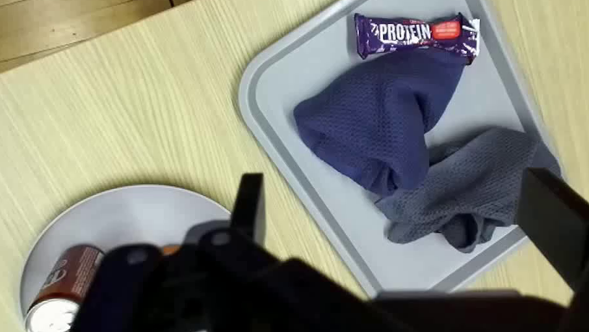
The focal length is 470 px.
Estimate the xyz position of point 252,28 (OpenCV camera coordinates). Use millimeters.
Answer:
(-45, -146, 496)

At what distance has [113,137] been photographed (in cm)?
50.4

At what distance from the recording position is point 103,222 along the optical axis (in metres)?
0.529

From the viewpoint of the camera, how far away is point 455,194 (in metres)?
0.533

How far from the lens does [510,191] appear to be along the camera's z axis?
516mm

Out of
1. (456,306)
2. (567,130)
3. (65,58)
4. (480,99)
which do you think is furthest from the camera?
(567,130)

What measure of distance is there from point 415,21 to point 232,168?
0.261 meters

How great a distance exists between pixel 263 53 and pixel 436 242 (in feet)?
1.120

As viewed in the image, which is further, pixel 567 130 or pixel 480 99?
pixel 567 130

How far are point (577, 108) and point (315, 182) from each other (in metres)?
0.363

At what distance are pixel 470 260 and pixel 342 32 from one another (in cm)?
36.1

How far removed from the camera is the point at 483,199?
51.5 cm

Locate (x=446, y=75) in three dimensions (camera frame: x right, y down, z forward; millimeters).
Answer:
(172, -102, 530)

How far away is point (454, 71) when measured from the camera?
537mm

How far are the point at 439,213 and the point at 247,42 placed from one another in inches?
11.15

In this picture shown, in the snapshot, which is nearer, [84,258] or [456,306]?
[456,306]

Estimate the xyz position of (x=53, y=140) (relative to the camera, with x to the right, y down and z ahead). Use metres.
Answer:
(-0.248, -0.026, 0.493)

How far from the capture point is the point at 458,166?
0.546 m

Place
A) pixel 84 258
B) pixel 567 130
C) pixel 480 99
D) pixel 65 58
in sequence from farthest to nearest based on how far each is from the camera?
pixel 567 130, pixel 480 99, pixel 84 258, pixel 65 58

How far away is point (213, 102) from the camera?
514 millimetres

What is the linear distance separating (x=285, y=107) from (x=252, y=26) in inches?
3.72

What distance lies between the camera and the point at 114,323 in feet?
0.290

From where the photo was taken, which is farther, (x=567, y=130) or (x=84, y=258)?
(x=567, y=130)
